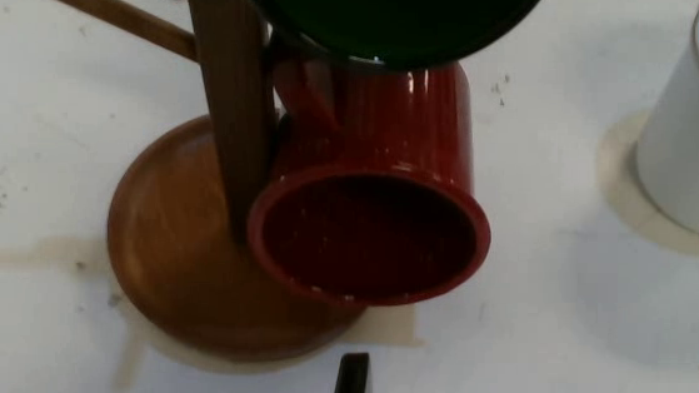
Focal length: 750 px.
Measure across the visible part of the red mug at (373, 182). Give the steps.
Physical size ≈ 7.8 cm
Opposite edges: (270, 178), (471, 187)
Apparent size = √((471 − 270)² + (187 − 178)²) = 201 px
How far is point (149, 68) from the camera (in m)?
0.464
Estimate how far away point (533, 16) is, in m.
0.508
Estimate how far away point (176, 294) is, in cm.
37.1
